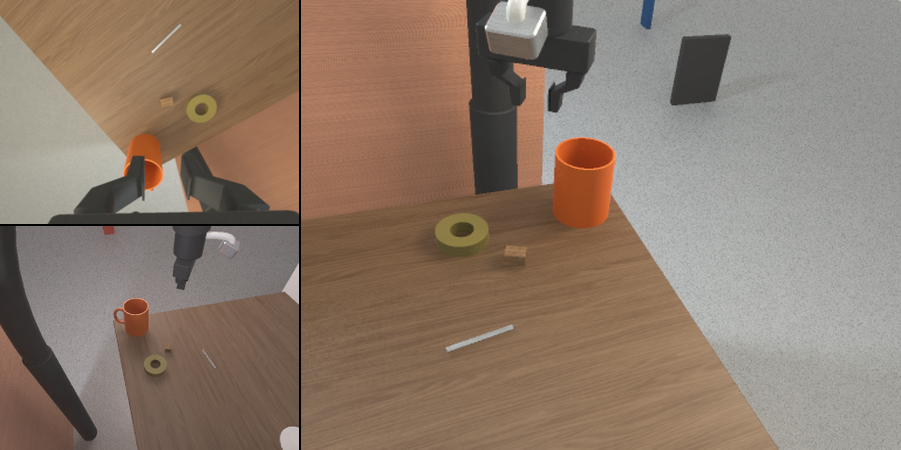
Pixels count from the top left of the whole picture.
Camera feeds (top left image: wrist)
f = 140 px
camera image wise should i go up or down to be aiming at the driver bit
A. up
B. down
A
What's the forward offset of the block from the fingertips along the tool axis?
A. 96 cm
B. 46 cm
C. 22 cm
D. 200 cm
C
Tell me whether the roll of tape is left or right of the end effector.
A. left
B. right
B
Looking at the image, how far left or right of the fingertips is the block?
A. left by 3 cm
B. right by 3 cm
B
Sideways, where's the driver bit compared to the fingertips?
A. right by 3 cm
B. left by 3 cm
A
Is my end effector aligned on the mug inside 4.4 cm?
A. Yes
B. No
B
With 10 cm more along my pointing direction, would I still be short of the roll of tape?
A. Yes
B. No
A
